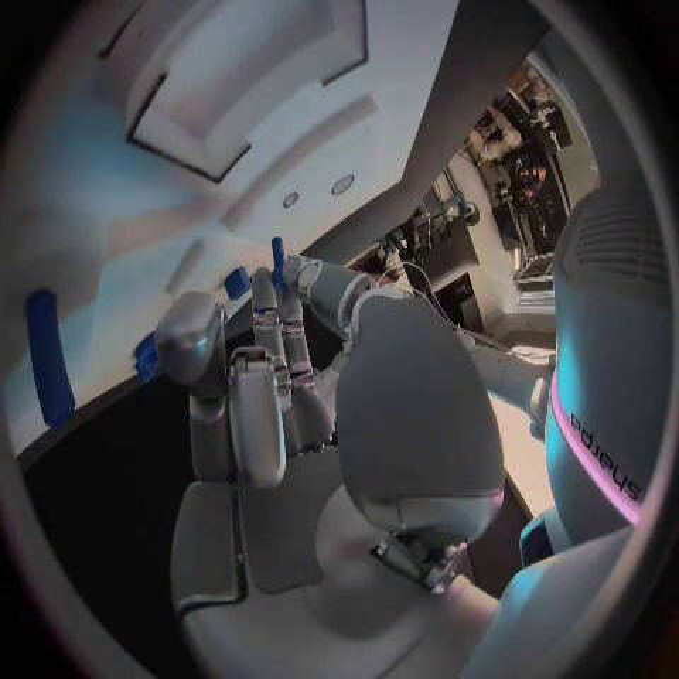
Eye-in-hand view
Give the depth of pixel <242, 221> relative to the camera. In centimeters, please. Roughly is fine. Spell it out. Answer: eleven centimetres
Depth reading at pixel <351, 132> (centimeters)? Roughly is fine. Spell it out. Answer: nine centimetres
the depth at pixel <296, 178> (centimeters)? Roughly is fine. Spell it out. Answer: ten centimetres
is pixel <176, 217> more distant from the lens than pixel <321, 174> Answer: nope
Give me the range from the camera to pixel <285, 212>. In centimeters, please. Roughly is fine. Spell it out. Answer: thirteen centimetres
